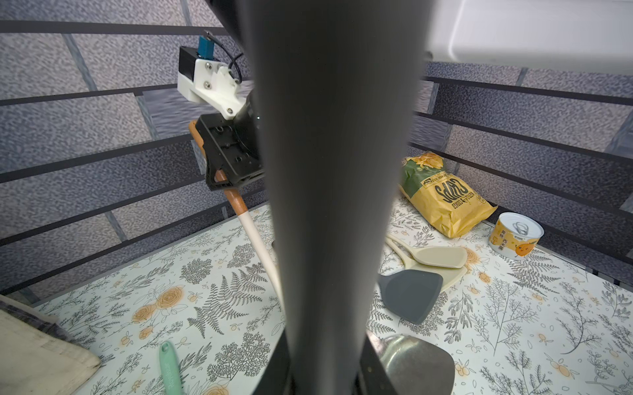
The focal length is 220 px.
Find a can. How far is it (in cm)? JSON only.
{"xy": [517, 232], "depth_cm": 44.7}
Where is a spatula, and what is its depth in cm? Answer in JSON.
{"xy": [445, 257], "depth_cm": 44.1}
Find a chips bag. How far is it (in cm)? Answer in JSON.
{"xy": [447, 202], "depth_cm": 54.3}
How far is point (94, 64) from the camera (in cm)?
35.1
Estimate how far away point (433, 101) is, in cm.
64.2
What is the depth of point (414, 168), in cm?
58.3
